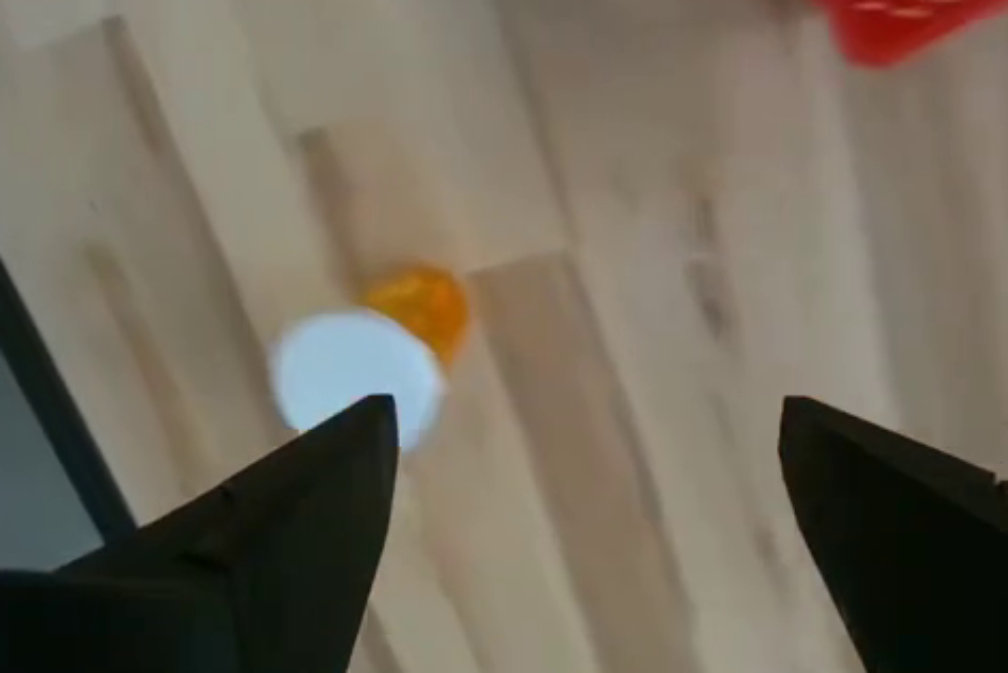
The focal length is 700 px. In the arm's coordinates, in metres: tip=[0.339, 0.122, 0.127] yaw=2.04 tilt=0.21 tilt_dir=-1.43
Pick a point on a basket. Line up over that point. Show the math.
Basket: pixel (902, 1)
Going straight down, the gripper lands at: (643, 245)
Error right in the picture ≈ 0.055 m
Error up in the picture ≈ 0.069 m
Picture right, in the arm's axes = (cos(yaw), sin(yaw)) = (cos(2.04), sin(2.04)) = (-0.452, 0.892)
Picture up, in the arm's axes = (-sin(yaw), cos(yaw)) = (-0.892, -0.452)
Move = error right · picture right + error up · picture up = 0.055 · (-0.452, 0.892) + 0.069 · (-0.892, -0.452) = (-0.086, 0.018) m
Goal = tip + move = (0.339, 0.122) + (-0.086, 0.018) = (0.253, 0.140) m
Distance to move = √((-0.086)² + 0.018²) = 0.088 m
Lined up before moving (within 0.02 m)? 0.088 ≥ 0.02, so no
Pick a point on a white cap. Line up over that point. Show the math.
White cap: pixel (347, 355)
Going straight down, the gripper lands at: (643, 245)
Error right in the picture ≈ -0.077 m
Error up in the picture ≈ -0.021 m
Picture right, in the arm's axes = (cos(yaw), sin(yaw)) = (cos(2.04), sin(2.04)) = (-0.452, 0.892)
Picture up, in the arm's axes = (-sin(yaw), cos(yaw)) = (-0.892, -0.452)
Move = error right · picture right + error up · picture up = -0.077 · (-0.452, 0.892) + (-0.021) · (-0.892, -0.452) = (0.054, -0.059) m
Goal = tip + move = (0.339, 0.122) + (0.054, -0.059) = (0.393, 0.063) m
Distance to move = √(0.054² + (-0.059)²) = 0.080 m
Lined up before moving (within 0.02 m)? 0.080 ≥ 0.02, so no
